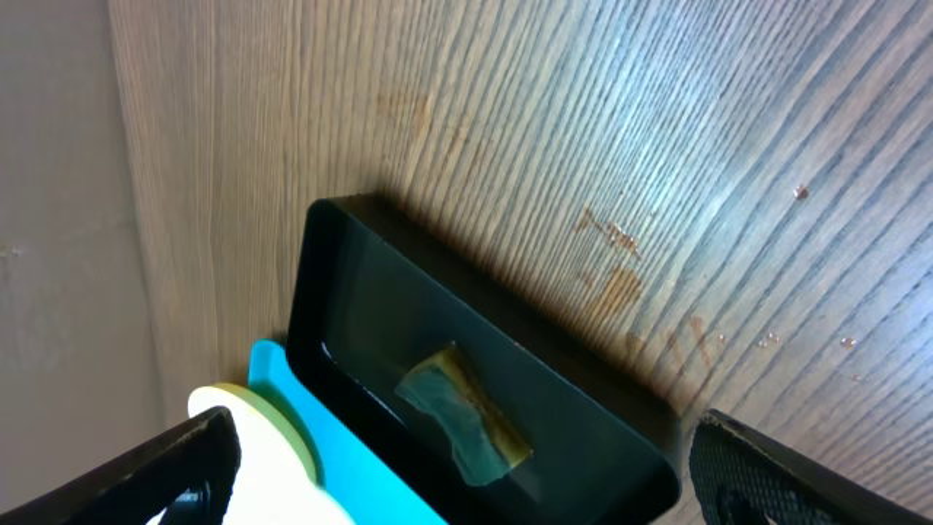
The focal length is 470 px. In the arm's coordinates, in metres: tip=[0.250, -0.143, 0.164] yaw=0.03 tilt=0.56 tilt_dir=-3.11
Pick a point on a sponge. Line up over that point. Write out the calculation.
Sponge: at (459, 413)
Going straight down, the gripper lands at: (655, 206)
Gap right in the picture: about -0.096 m
Gap up in the picture: about -0.157 m
Picture right, in the arm's axes = (cos(yaw), sin(yaw)) = (cos(0.03), sin(0.03)) = (1.000, 0.030)
Picture up, in the arm's axes = (-sin(yaw), cos(yaw)) = (-0.030, 1.000)
Move = gap right * picture right + gap up * picture up = -0.096 * (1.000, 0.030) + (-0.157) * (-0.030, 1.000) = (-0.091, -0.160) m
Goal = tip + move = (0.250, -0.143) + (-0.091, -0.160) = (0.159, -0.303) m
Distance to move = sqrt((-0.091)^2 + (-0.160)^2) = 0.184 m
Lined up before moving (within 0.02 m)? 0.184 >= 0.02, so no
